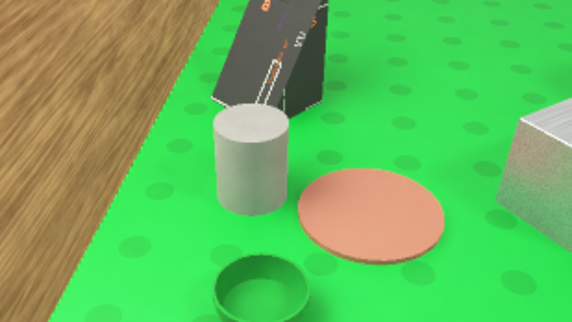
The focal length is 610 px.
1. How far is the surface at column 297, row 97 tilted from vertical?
0 deg.
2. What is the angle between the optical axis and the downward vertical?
55 deg.
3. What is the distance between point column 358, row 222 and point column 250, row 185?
73 mm.
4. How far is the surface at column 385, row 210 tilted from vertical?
90 deg.
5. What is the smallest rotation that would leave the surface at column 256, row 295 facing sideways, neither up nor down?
90 deg.
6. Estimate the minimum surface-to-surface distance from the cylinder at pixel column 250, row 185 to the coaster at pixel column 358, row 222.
10 mm.
